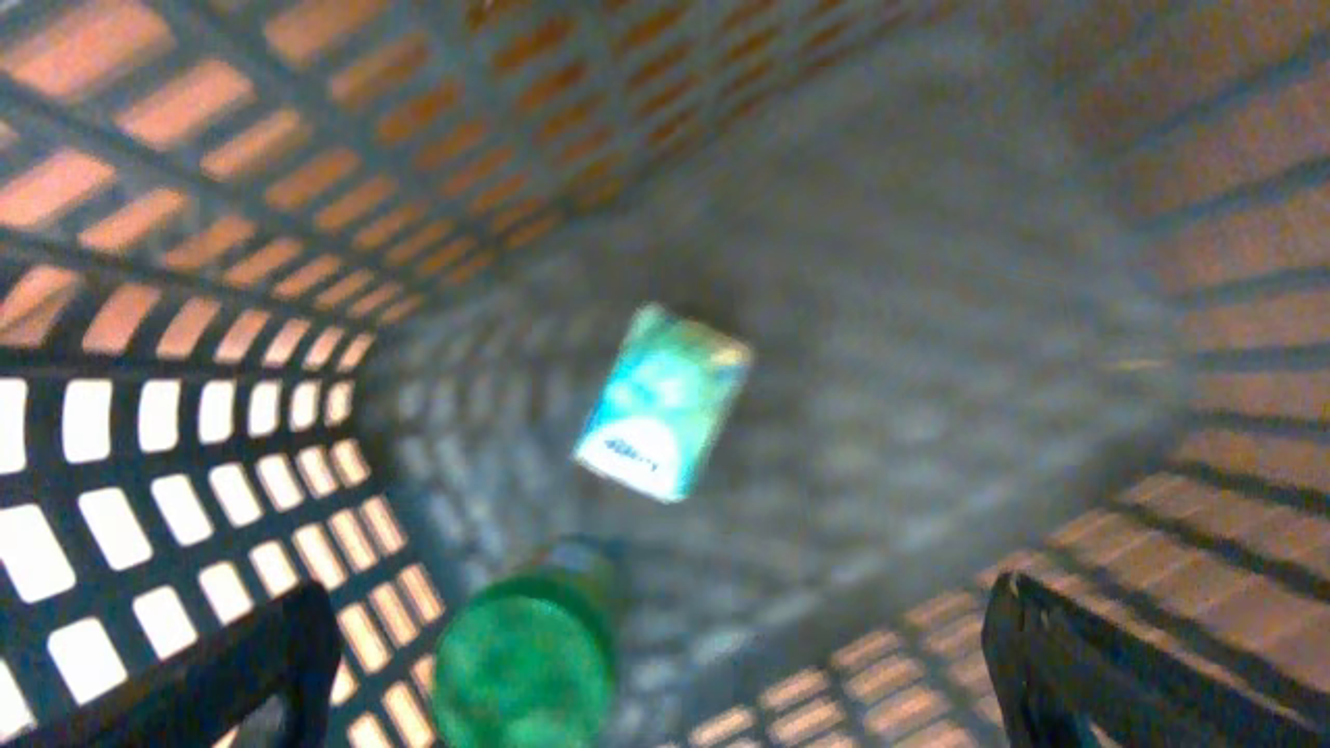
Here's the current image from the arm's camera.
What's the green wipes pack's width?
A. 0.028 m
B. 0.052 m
B
